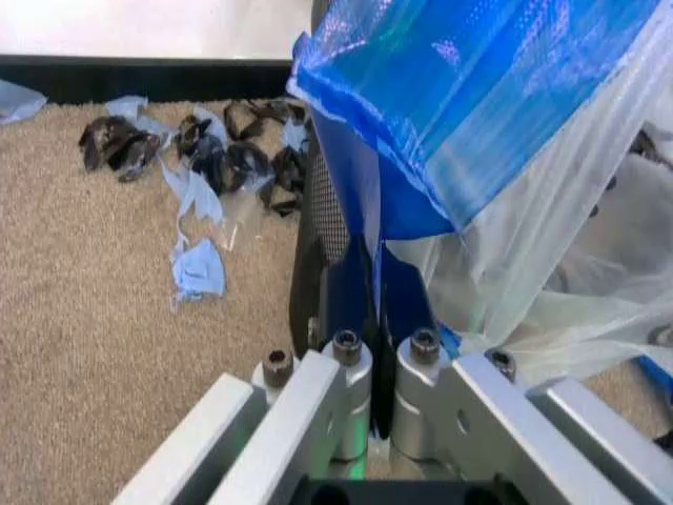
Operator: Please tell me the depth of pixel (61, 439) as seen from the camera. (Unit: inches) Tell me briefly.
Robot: The distance between the lens and pixel (61, 439) is 11.8 in.
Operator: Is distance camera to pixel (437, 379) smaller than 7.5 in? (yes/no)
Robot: yes
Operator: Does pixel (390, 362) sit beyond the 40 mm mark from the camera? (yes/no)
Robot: yes
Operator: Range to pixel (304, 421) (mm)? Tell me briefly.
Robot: Relative to the camera, pixel (304, 421) sits at a depth of 66 mm.
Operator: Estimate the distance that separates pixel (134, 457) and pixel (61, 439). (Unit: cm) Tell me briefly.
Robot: The direct distance between pixel (134, 457) and pixel (61, 439) works out to 6.2 cm.
